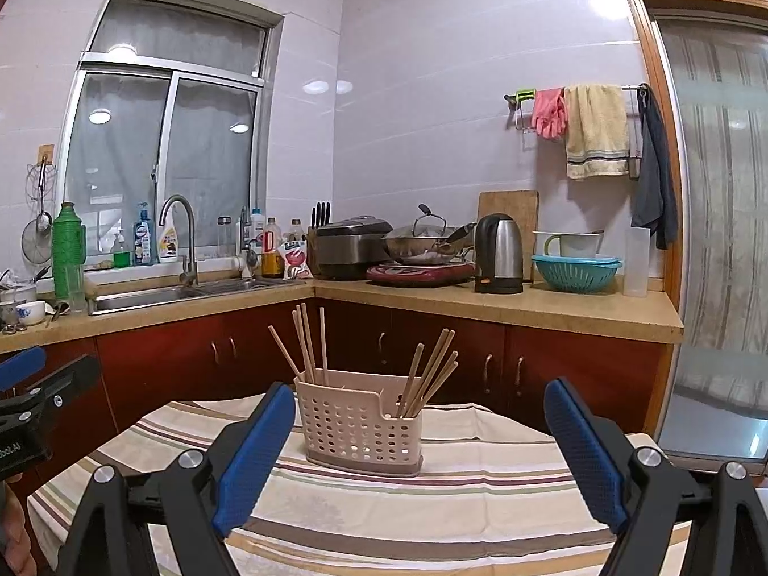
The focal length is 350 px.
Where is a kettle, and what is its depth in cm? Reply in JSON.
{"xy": [497, 254], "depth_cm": 98.1}
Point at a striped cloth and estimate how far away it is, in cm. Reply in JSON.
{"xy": [481, 551], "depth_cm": 32.1}
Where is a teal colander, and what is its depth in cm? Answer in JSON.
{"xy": [566, 274], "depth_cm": 99.7}
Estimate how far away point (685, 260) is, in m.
0.973
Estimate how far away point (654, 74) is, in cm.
88.2
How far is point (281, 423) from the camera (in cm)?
10.7
